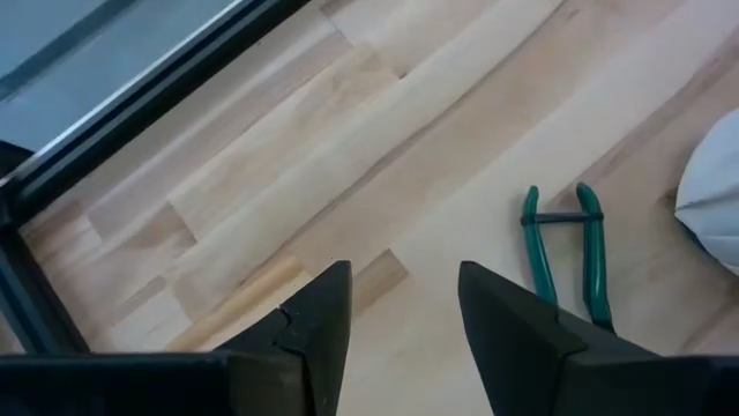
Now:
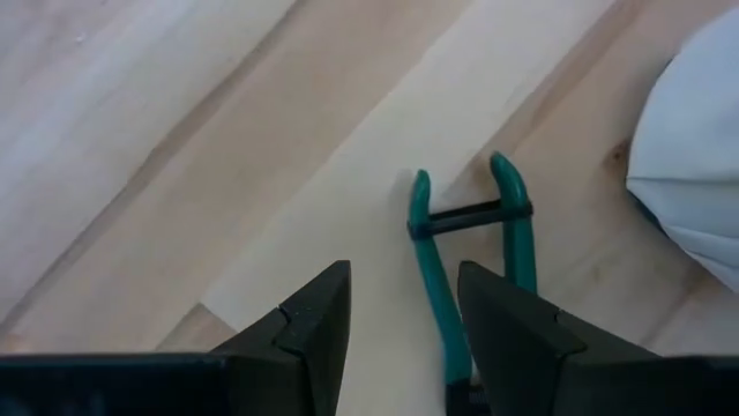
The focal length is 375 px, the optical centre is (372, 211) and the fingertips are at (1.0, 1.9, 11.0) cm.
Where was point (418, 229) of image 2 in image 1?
[527, 218]
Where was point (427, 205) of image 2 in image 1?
[535, 205]
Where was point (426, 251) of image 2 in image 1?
[532, 233]
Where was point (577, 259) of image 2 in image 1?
[638, 262]
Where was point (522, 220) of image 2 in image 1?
[596, 221]
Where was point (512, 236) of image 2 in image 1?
[589, 234]
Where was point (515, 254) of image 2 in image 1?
[591, 248]
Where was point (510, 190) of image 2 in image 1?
[590, 204]
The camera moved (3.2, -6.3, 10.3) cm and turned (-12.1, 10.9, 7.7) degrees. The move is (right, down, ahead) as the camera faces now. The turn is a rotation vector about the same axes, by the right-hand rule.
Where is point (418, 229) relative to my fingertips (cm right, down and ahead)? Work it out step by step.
Match in image 1: (527, 218)
Lens distortion: small
Without the rotation = (527, 218) rotated by (12.1, -10.9, -7.7) degrees = (446, 124)
Parallax in y = 124 - 229 = -105 px
Pixels from centre = 124 - 211 = -87 px
Depth = (focal length × move down - pixels from centre × move ahead) / parallax = (375 × (-6.3) - (-87) × 10.3) / (-105) = (-2362.5 - (-896.1)) / (-105) = -1466.4 / (-105) = 14.0 cm
Right of the camera = (x - centre x) × depth / focal length = (418 - 372) × 14.0 / 375 = 1.7 cm
Down from the camera = (y - centre y) × depth / focal length = (229 - 211) × 14.0 / 375 = 0.7 cm
From the fingertips = (right, down, depth) - fingertips = (1.7, 0.7, 14.0) - (1.0, 1.9, 11.0) = (0.7, -1.2, 3.0) cm
If I closed now, would that point be between the fingertips? no
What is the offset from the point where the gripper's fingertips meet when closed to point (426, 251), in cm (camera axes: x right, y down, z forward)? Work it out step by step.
Match in image 1: (532, 233)
Lens distortion: small
Without the rotation = (532, 233) rotated by (12.1, -10.9, -7.7) degrees = (451, 138)
Parallax in y = 138 - 251 = -113 px
Pixels from centre = 138 - 211 = -73 px
Depth = (focal length × move down - pixels from centre × move ahead) / parallax = (375 × (-6.3) - (-73) × 10.3) / (-113) = (-2362.5 - (-751.9)) / (-113) = -1610.6 / (-113) = 14.3 cm
Right of the camera = (x - centre x) × depth / focal length = (426 - 372) × 14.3 / 375 = 2.1 cm
Down from the camera = (y - centre y) × depth / focal length = (251 - 211) × 14.3 / 375 = 1.5 cm
From the fingertips = (right, down, depth) - fingertips = (2.1, 1.5, 14.3) - (1.0, 1.9, 11.0) = (1.1, -0.4, 3.3) cm
If I closed now, would that point be between the fingertips? no
